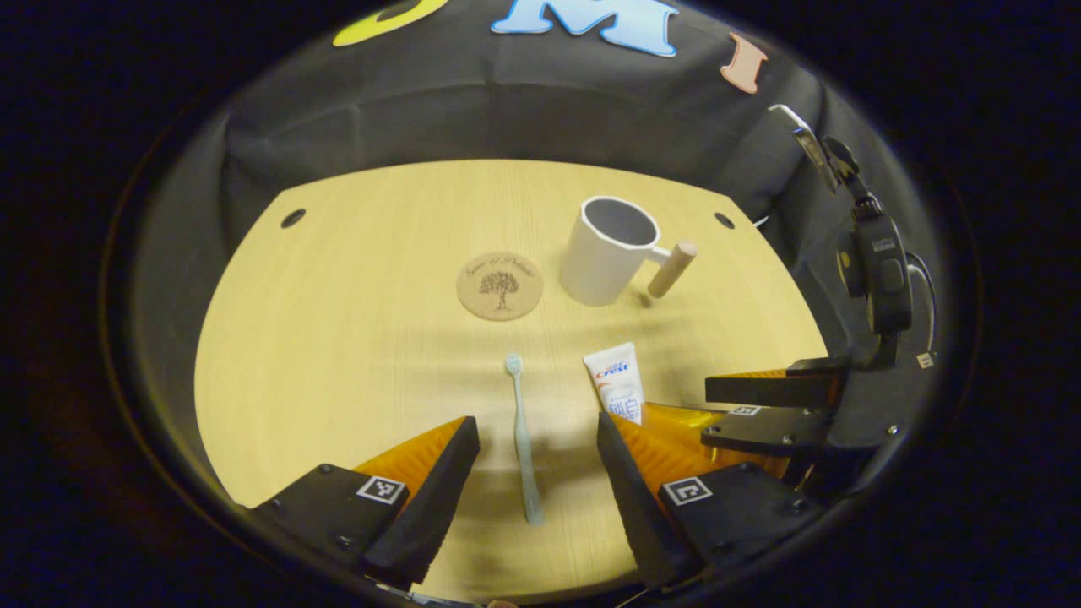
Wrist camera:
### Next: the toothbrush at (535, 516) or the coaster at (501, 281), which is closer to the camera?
The toothbrush

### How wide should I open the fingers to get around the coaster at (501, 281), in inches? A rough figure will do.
4 inches

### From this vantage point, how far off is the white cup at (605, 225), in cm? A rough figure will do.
25 centimeters

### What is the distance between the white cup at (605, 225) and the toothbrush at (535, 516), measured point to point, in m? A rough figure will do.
0.31 meters

